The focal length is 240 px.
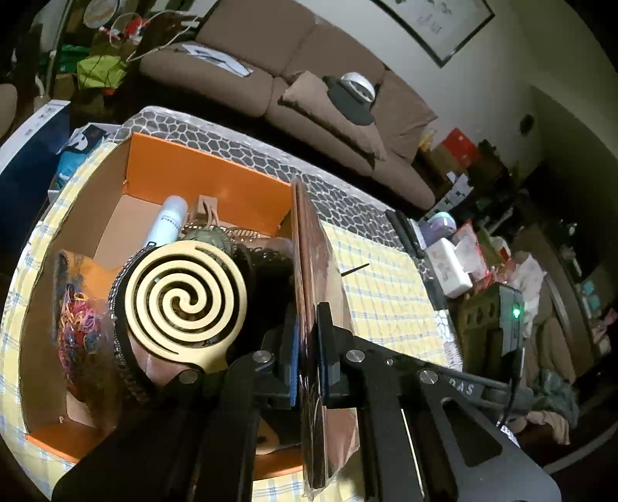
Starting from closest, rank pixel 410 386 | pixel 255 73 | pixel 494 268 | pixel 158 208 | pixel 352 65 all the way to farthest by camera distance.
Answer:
pixel 410 386 < pixel 158 208 < pixel 494 268 < pixel 255 73 < pixel 352 65

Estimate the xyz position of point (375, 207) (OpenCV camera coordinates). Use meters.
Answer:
(0.205, -0.125, 0.679)

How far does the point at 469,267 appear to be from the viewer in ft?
1.91

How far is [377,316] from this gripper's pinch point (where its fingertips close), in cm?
30.5

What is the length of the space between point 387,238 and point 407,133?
51.14 inches

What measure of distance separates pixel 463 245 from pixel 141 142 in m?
0.78

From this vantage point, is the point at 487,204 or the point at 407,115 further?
the point at 487,204

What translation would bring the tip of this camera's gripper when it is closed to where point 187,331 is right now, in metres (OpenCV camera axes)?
(-0.082, 0.023, 0.015)

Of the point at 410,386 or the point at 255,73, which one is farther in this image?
the point at 255,73

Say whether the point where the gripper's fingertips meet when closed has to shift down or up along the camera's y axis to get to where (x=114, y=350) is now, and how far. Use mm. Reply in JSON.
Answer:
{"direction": "down", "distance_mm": 27}

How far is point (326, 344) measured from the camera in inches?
3.25

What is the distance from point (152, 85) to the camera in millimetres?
626

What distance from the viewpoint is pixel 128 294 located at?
0.13m

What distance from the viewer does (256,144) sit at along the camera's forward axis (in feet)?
1.62

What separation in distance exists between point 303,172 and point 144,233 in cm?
39.4

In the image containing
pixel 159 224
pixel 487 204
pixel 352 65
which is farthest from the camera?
pixel 487 204

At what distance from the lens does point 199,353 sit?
0.470 ft

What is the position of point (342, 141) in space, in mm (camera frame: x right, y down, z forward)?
(158, -477, 975)

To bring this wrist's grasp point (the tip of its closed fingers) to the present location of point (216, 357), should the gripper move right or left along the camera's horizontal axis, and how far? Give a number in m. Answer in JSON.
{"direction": "left", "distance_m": 0.064}

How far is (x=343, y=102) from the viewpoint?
0.89 metres

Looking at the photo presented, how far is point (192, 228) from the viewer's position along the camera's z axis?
244 mm

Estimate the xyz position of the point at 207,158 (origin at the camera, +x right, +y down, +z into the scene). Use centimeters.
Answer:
(-11.0, -10.1, 23.7)

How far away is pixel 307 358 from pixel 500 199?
3360 mm

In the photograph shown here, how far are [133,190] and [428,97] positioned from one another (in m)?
2.17

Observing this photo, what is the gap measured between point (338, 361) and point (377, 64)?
5.818 ft

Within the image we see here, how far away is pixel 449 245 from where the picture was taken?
0.62m

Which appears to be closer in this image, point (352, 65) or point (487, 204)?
point (352, 65)
